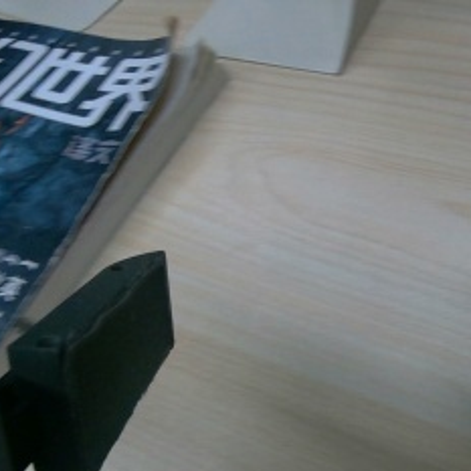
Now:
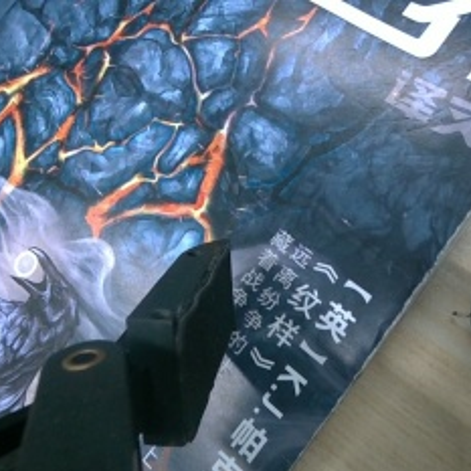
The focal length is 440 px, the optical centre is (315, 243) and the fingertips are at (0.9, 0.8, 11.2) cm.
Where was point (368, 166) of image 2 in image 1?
[48, 192]
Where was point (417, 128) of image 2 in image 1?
[78, 163]
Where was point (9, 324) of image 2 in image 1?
out of view
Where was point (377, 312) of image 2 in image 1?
[37, 273]
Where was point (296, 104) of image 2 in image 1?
[7, 169]
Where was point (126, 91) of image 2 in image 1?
out of view
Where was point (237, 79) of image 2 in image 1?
out of view
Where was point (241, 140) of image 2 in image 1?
out of view
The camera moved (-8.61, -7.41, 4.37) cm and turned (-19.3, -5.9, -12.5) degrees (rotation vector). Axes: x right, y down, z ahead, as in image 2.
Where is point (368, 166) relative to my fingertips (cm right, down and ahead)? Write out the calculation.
In image 1: (48, 192)
Lens distortion: small
Corrected for the turn = (48, 192) rotated by (19.3, 5.9, 12.5) degrees = (113, -20)
Shift in x = 113 - 368 = -255 px
Pixels from centre = 113 - 315 = -202 px
Depth = (focal length * move right - pixels from centre * move ahead) / shift = (440 * (-8.61) - (-202) * 4.37) / (-255) = (-3788.4 - (-882.74)) / (-255) = -2905.66 / (-255) = 11.4 cm
Right of the camera = (x - centre x) * depth / focal length = (368 - 315) * 11.4 / 440 = 1.4 cm
Down from the camera = (y - centre y) * depth / focal length = (166 - 243) * 11.4 / 440 = -2.0 cm
Offset = (right, down, depth) - fingertips = (1.4, -2.0, 11.4) - (0.9, 0.8, 11.2) = (0.5, -2.8, 0.2) cm
Between the fingers? no
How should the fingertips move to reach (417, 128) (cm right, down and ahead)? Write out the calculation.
In image 1: (78, 163)
Lens distortion: small
Corrected for the turn = (78, 163) rotated by (19.3, 5.9, 12.5) degrees = (145, -50)
Shift in x = 145 - 417 = -272 px
Pixels from centre = 145 - 315 = -170 px
Depth = (focal length * move right - pixels from centre * move ahead) / shift = (440 * (-8.61) - (-170) * 4.37) / (-272) = (-3788.4 - (-742.9)) / (-272) = -3045.5 / (-272) = 11.2 cm
Right of the camera = (x - centre x) * depth / focal length = (417 - 315) * 11.2 / 440 = 2.6 cm
Down from the camera = (y - centre y) * depth / focal length = (128 - 243) * 11.2 / 440 = -2.9 cm
Offset = (right, down, depth) - fingertips = (2.6, -2.9, 11.2) - (0.9, 0.8, 11.2) = (1.7, -3.7, 0.0) cm
Between the fingers? no
